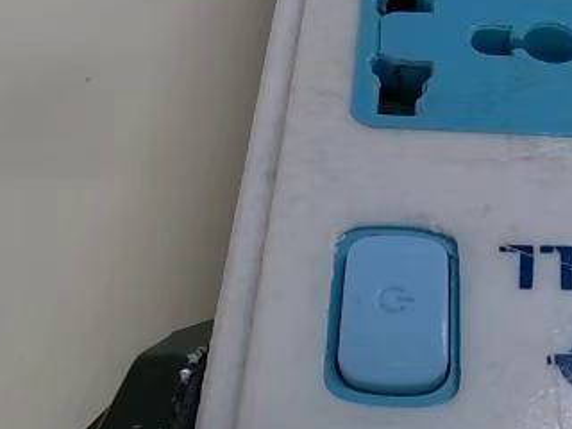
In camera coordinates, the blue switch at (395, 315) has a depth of 0.069 m.
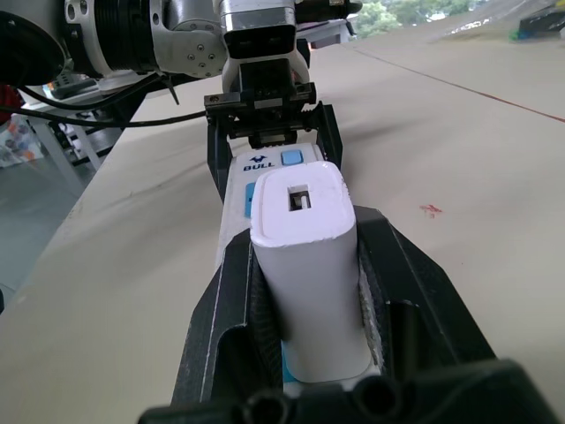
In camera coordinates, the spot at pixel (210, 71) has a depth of 0.281 m.
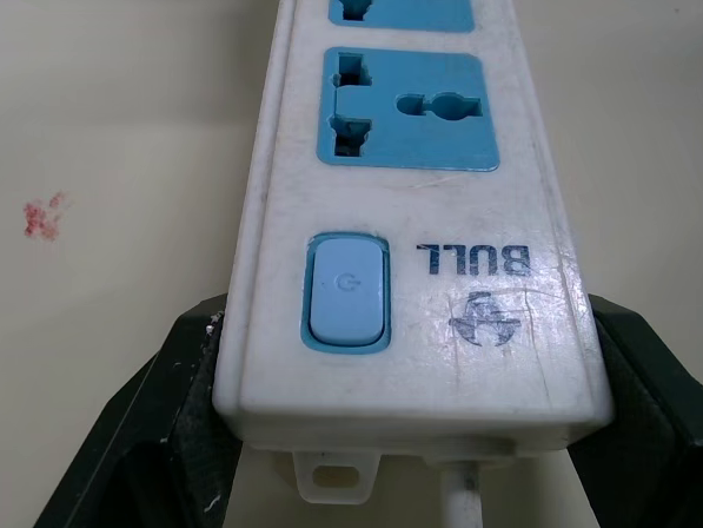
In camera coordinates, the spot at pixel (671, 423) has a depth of 0.058 m.
